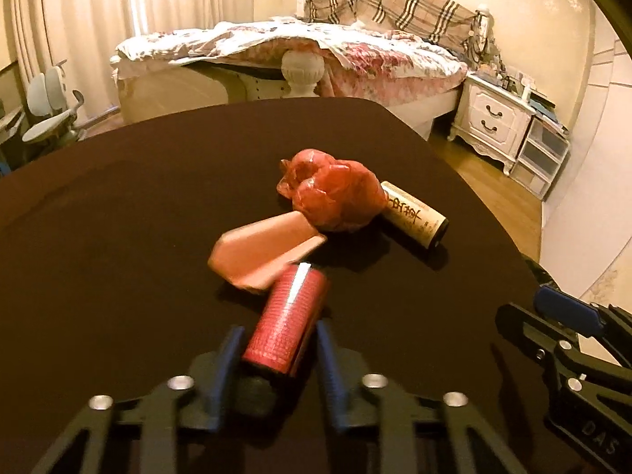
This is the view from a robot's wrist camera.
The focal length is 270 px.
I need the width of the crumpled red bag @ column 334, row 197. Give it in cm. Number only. 4.1
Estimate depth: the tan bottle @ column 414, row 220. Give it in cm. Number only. 14.8
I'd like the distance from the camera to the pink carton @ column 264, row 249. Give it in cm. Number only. 13.9
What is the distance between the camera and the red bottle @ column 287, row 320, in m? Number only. 0.106
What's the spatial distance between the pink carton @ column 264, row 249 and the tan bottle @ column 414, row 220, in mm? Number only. 91
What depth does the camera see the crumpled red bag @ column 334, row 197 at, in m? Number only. 0.140
